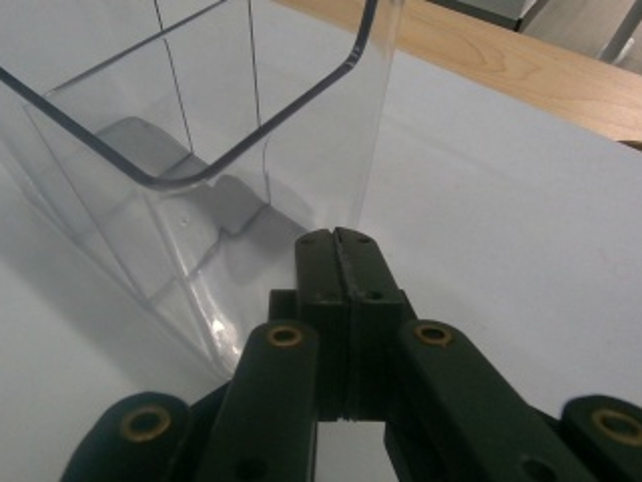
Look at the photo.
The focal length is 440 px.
How far is pixel column 376, row 344 from me, looking through this camera? [cm] Digits only.
7.8
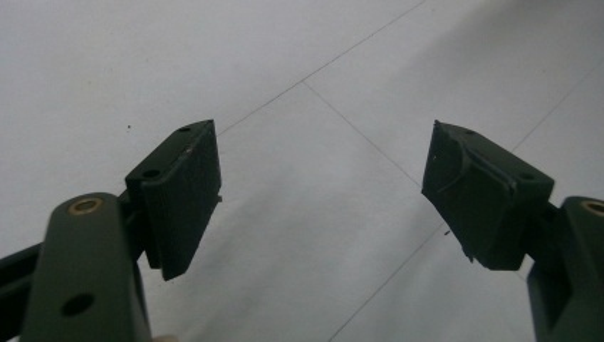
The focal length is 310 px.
How far is pixel column 554, row 161 from me, looking through this camera? [cm] Digits only.
13.8
